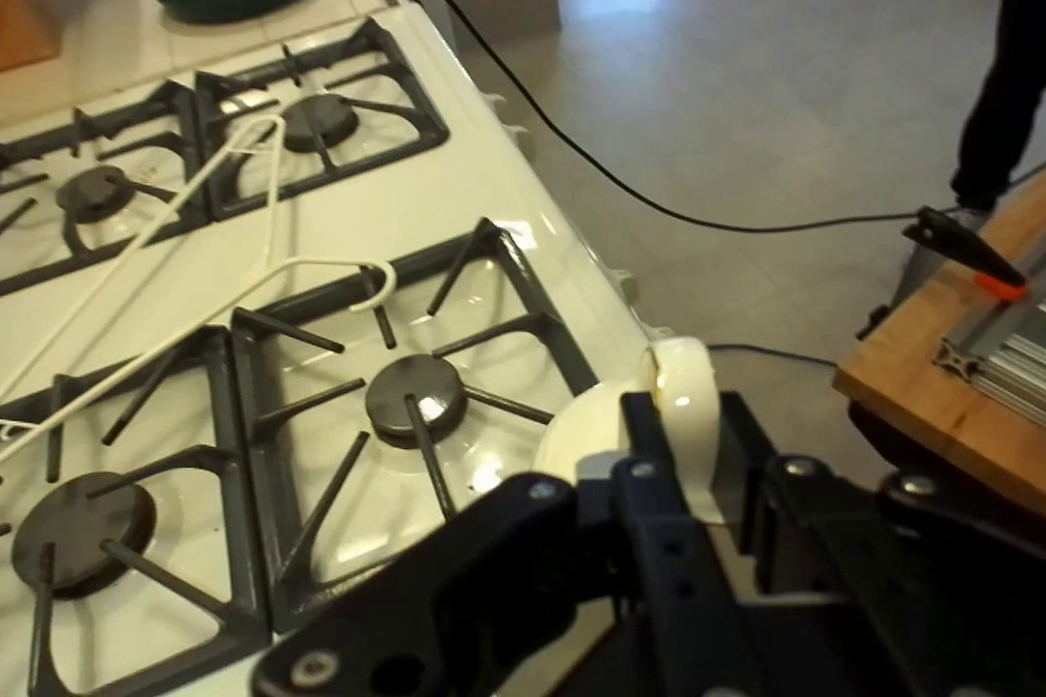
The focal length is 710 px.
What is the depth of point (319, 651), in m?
0.086
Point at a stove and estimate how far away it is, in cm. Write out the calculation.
Location: (404, 398)
Endpoints: (254, 476), (549, 300)
Size in the image = sqrt((549 - 254)**2 + (476 - 300)**2) = 344 px
True size ~ 23.8 cm
Depth = focal length * true size / size in the image = 710 * 23.8 / 344 = 49.1 cm
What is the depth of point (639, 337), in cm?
49.9
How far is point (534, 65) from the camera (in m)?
2.749
